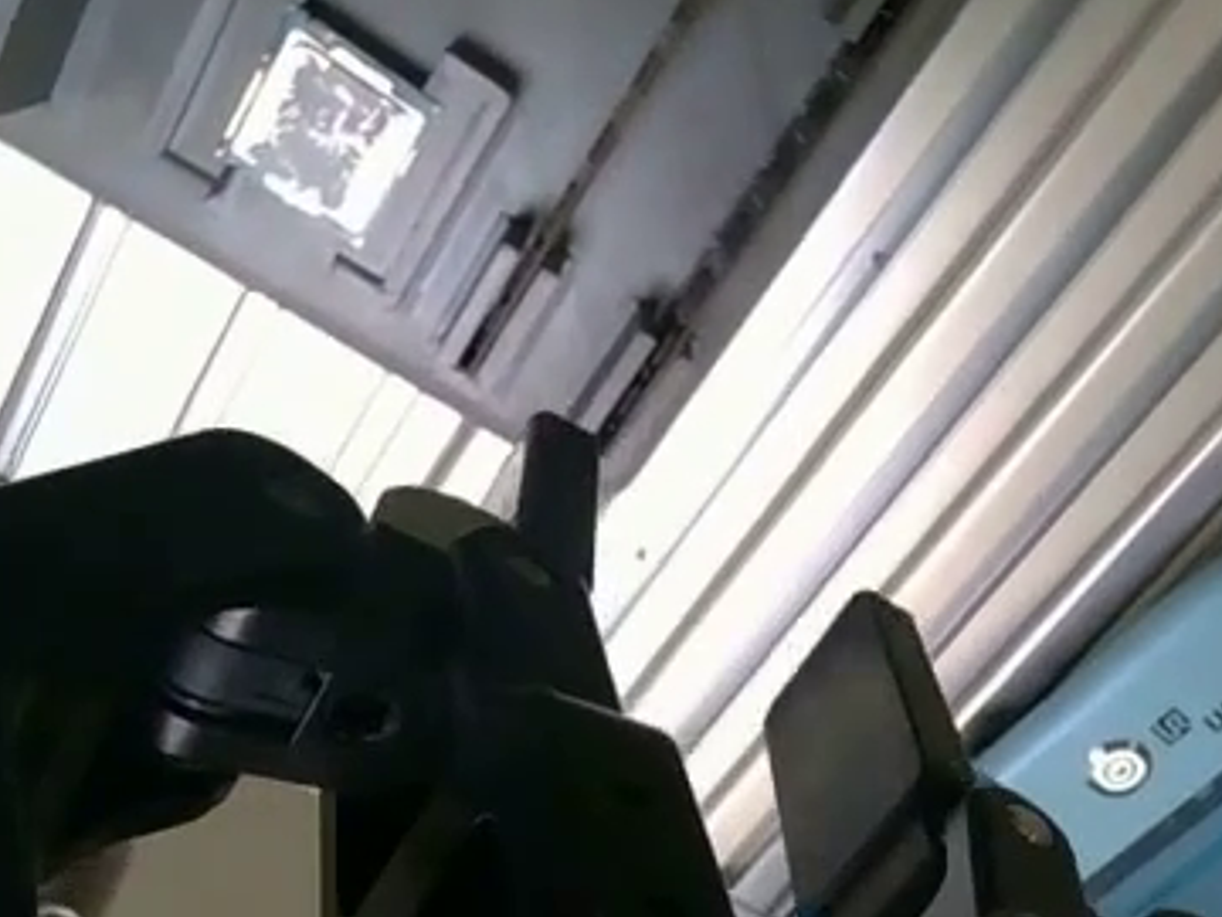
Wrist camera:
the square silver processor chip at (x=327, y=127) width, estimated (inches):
1.5
